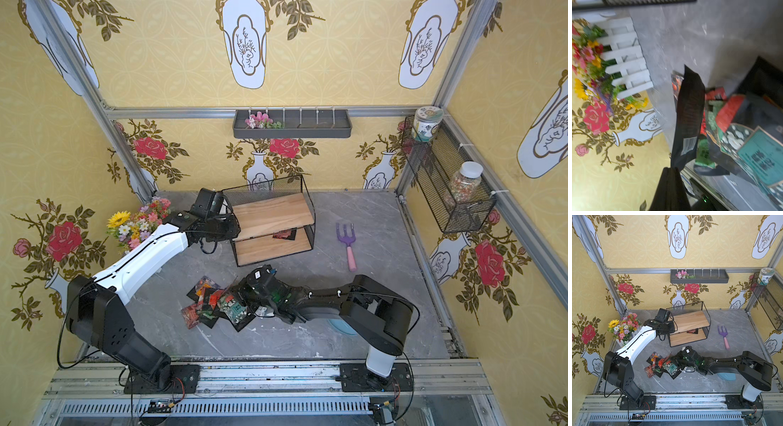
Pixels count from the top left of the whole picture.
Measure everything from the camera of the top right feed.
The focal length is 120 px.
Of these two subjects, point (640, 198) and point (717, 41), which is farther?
point (640, 198)

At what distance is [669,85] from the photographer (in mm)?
280

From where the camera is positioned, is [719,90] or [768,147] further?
[719,90]

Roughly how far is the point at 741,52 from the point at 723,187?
227 mm

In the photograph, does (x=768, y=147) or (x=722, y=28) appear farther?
(x=722, y=28)

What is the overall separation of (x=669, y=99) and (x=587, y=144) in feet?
1.353

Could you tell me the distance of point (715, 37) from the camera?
135 mm

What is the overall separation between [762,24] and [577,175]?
25.77 inches

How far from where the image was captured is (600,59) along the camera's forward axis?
0.310 m

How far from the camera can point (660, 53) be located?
264 millimetres

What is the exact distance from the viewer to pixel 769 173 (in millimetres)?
104

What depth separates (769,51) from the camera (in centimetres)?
10.0

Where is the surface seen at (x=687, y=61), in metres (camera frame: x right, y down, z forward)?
(0.015, -0.065, 0.190)

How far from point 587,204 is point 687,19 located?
2.195 feet

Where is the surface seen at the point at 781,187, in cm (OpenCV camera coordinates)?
(8.2, 6.1, 10.0)

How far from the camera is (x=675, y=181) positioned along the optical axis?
0.076 meters

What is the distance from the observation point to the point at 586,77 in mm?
315
